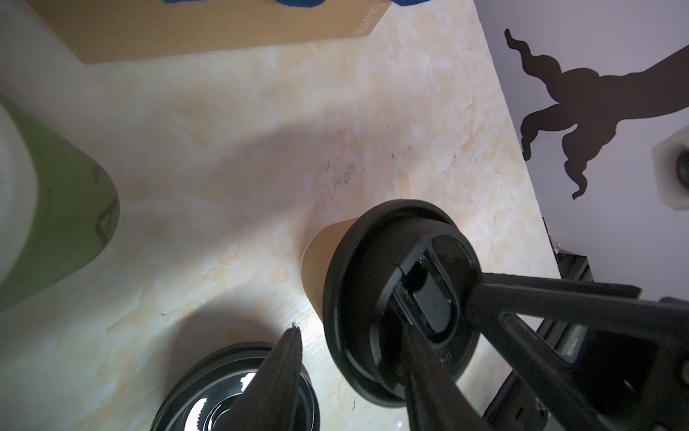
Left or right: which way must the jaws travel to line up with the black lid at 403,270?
Right.
